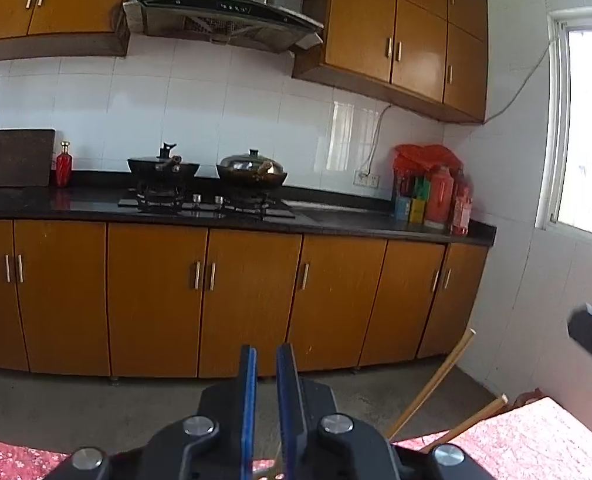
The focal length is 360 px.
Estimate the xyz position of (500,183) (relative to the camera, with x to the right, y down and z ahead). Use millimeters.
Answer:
(1195, -349, 1851)

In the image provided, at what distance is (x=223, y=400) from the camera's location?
0.085 metres

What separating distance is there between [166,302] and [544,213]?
1908mm

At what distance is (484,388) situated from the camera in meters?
1.778

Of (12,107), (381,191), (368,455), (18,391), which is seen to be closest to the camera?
(368,455)

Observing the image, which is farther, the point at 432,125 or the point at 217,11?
the point at 432,125

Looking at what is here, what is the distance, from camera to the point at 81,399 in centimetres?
118.1

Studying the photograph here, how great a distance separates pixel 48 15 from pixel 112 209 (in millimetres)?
936

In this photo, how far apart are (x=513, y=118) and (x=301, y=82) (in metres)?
1.240

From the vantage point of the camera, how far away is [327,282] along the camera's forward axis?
1.553 metres

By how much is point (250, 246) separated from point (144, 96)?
979mm

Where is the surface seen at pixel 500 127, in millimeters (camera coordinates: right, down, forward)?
(1224, -687, 1835)

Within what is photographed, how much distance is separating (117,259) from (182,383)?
2.123 ft

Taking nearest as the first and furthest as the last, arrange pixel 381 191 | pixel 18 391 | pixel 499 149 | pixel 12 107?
pixel 18 391 < pixel 12 107 < pixel 499 149 < pixel 381 191

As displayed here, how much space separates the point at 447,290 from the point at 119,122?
1.925m

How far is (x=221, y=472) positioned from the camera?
6.2cm

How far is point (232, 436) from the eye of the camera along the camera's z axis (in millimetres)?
72

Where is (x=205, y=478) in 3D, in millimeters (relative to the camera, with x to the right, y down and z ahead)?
(-18, 48, 60)

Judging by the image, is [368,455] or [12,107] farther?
[12,107]

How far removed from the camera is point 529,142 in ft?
5.396

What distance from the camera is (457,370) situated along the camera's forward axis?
1.956m

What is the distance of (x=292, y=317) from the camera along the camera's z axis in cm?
153.9

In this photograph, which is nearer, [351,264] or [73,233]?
[73,233]
